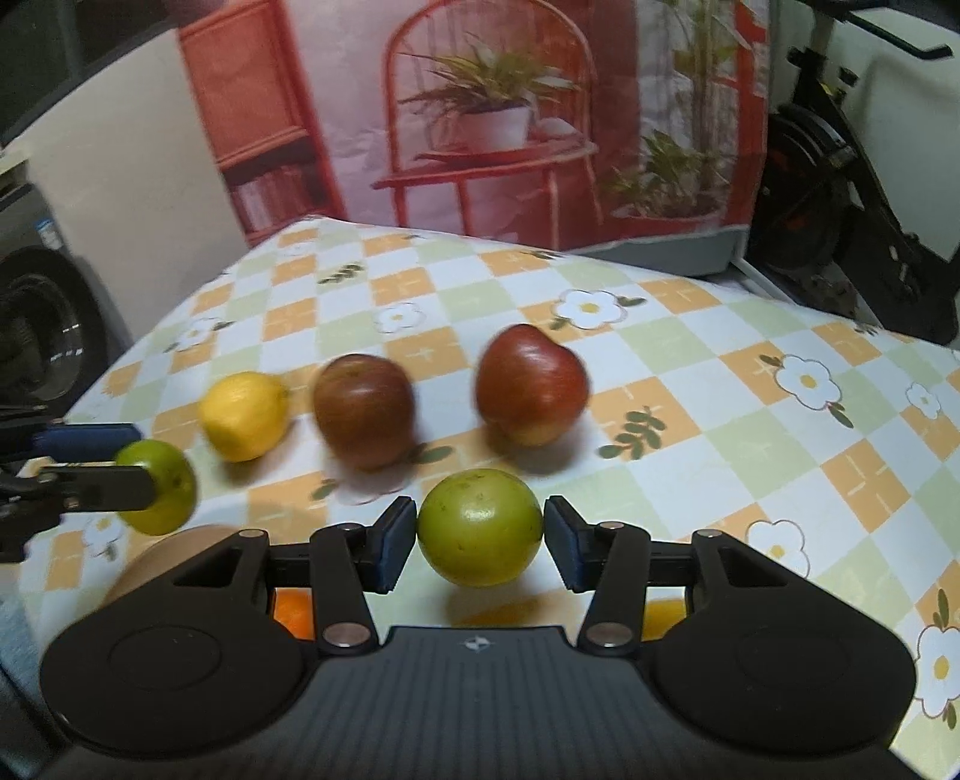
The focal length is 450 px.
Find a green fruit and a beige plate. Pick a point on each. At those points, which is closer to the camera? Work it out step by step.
Green fruit: at (481, 521), depth ≈ 13.3 cm
Beige plate: at (181, 545), depth ≈ 20.4 cm
Comparison: 13.3 < 20.4
Answer: green fruit
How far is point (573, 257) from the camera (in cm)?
41.3
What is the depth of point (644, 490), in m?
0.22
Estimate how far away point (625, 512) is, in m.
0.22
